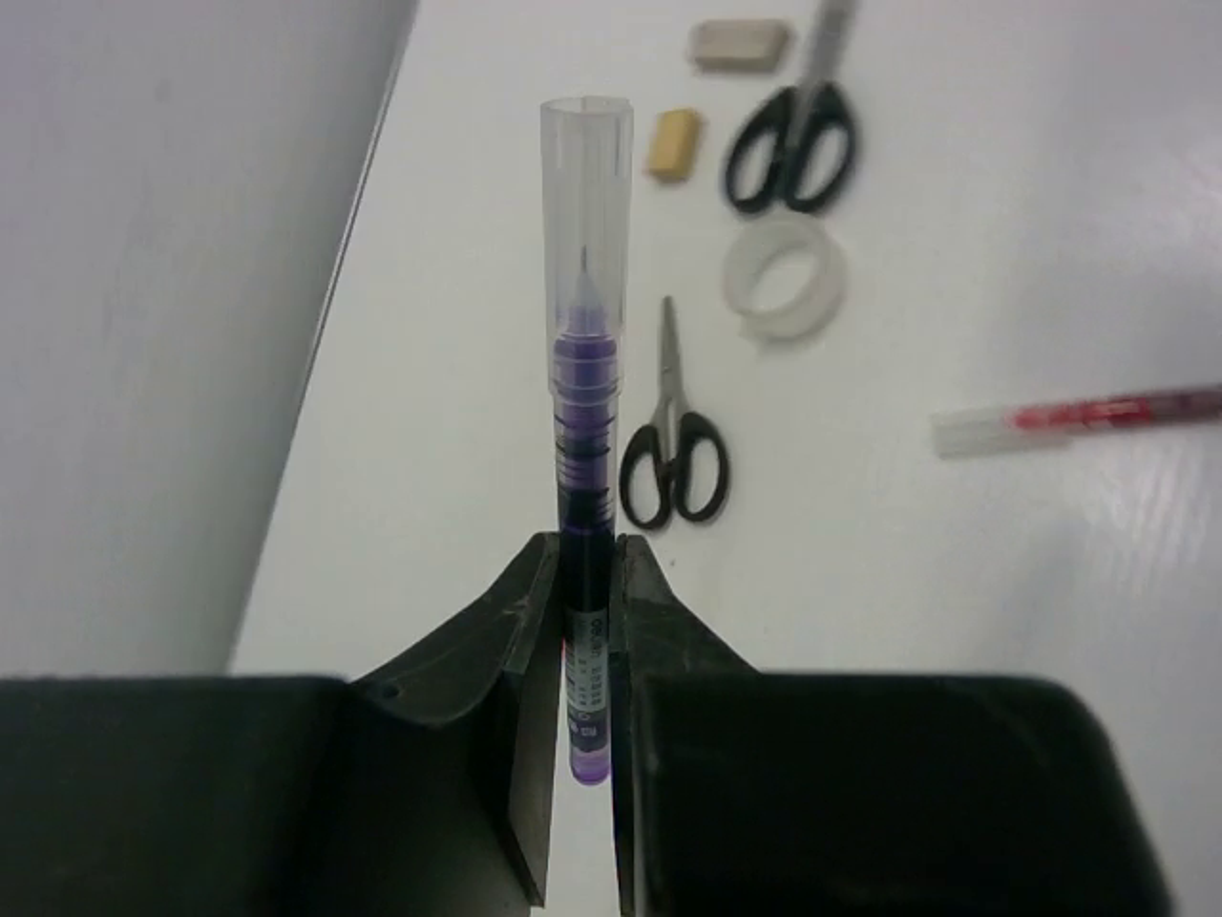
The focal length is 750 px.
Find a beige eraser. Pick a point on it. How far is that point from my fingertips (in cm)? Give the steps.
Where the fingertips would meet: pixel (586, 550), depth ≈ 14.9 cm
Beige eraser: pixel (676, 134), depth ≈ 37.2 cm
Ahead = object depth - fingertip depth = 37.2 - 14.9 = 22.3 cm
Right of the fingertips ≈ 3.6 cm
Down from the fingertips ≈ -18.3 cm
Straight-line distance = sqrt(ahead^2 + right^2 + down^2) = sqrt(22.3^2 + 3.6^2 + (-18.3)^2) = 29.1 cm
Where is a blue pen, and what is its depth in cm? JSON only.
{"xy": [592, 396], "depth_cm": 10.9}
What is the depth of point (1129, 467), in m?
0.23
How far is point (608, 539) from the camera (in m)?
0.13
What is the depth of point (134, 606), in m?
0.60
